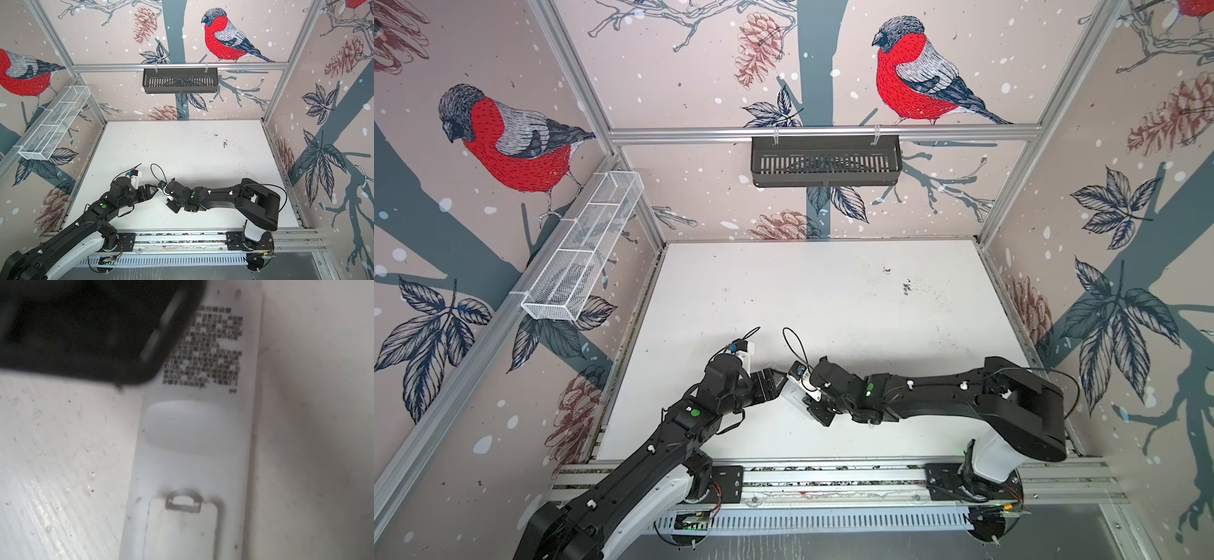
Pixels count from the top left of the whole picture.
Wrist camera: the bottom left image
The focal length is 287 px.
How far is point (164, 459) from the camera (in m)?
0.115
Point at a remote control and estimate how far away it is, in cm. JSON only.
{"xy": [195, 454], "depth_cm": 11.5}
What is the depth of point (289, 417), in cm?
13.7
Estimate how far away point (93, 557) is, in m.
0.127
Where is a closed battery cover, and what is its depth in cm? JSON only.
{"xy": [182, 547], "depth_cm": 10.2}
